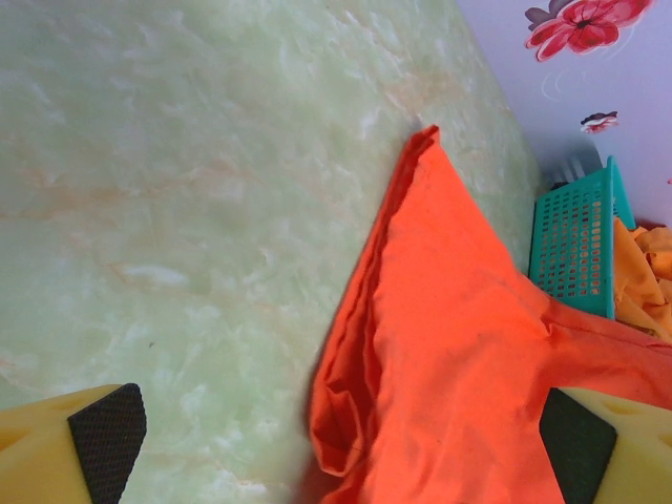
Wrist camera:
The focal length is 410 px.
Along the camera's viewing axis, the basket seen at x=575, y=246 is 530 mm out.
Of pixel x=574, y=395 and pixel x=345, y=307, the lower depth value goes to pixel x=574, y=395.
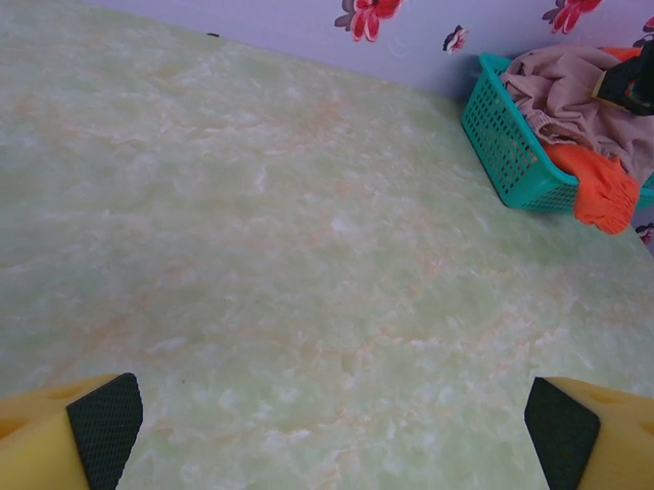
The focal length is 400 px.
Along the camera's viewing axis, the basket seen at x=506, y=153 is 581 mm out.
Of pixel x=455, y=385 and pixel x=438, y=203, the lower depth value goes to pixel x=455, y=385.
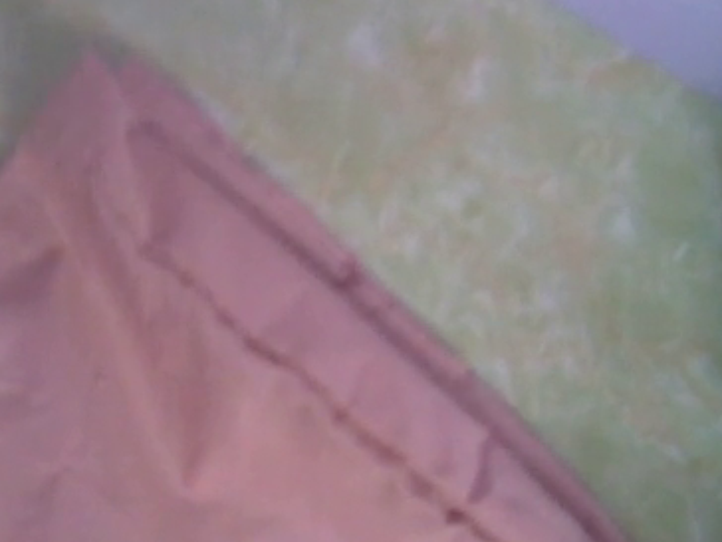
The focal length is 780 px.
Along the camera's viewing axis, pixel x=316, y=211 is 343 mm out.
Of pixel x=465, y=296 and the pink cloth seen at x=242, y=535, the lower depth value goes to the pink cloth seen at x=242, y=535.
